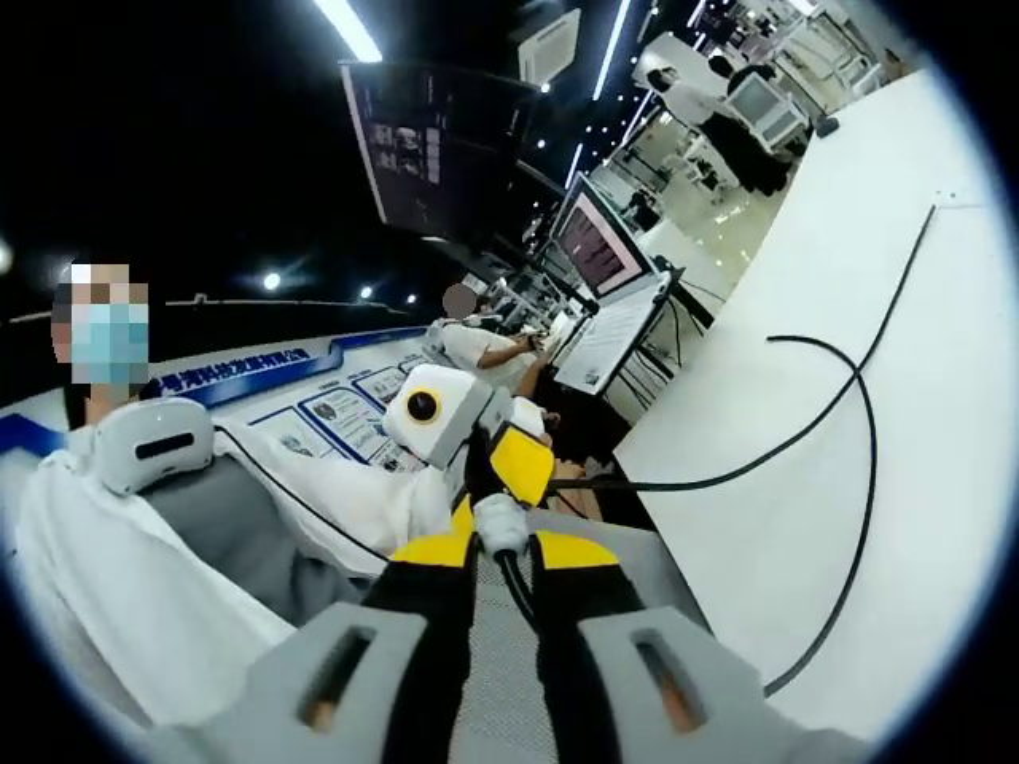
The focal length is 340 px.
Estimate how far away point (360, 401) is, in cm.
253.6
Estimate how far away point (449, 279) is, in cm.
479.9
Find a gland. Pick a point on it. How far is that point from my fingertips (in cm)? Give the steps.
Where the fingertips would meet: at (520, 536), depth ≈ 12.5 cm
Gland: at (497, 519), depth ≈ 11.8 cm
Ahead = object depth − fingertip depth = 11.8 − 12.5 = -0.7 cm
Right of the fingertips ≈ -0.9 cm
Down from the fingertips ≈ -1.1 cm
Straight-line distance = √(ahead² + right² + down²) = √((-0.7)² + (-0.9)² + (-1.1)²) = 1.6 cm
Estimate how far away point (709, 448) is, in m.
0.390
